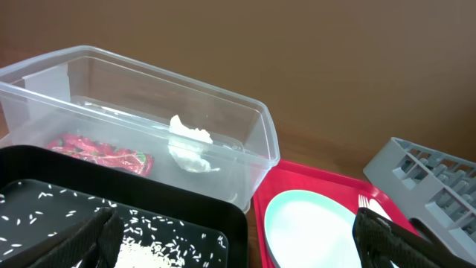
Prompt: Give the horizontal offset in the image from the fingertips to the red wrapper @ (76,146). Measure in inches. Round it.
Response: Left by 8 in

Prompt: How deep is the red wrapper relative to the fingertips, in the gripper's pointing direction (inches)? Round it.
Response: Around 8 in

Prompt: The black tray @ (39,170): still ahead of the fingertips after they advance 9.6 in in the direction they face? Yes or no?
Response: No

Prompt: In this wrist-cam shot, is the black tray on the left or the right side of the fingers?
Response: Left

